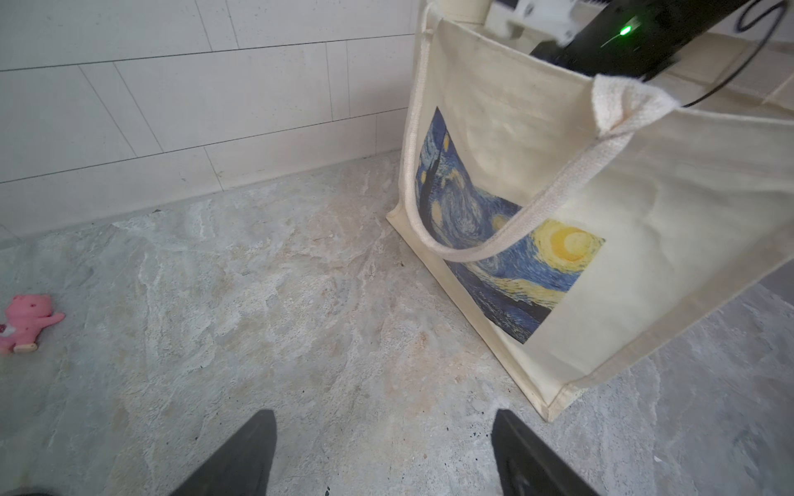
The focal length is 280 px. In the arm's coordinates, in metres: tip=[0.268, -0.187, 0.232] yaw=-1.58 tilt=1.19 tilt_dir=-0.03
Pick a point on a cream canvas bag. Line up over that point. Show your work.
Cream canvas bag: at (644, 172)
Spot straight below the gripper: (372, 484)
Offset right in the picture ≈ 0.141 m
Offset up in the picture ≈ 0.108 m
Picture right, in the arm's axes = (cos(yaw), sin(yaw)) = (cos(-1.58), sin(-1.58)) = (-0.009, -1.000)
Picture up, in the arm's axes = (-sin(yaw), cos(yaw)) = (1.000, -0.009)
Move = offset right · picture right + offset up · picture up = 0.141 · (-0.009, -1.000) + 0.108 · (1.000, -0.009) = (0.107, -0.142) m
Target = tip + move = (0.268, -0.187) + (0.107, -0.142) = (0.375, -0.329) m
Distance to move = √(0.107² + (-0.142)²) = 0.178 m
Lined up before the move (within 0.02 m)? 0.178 ≥ 0.02, so no
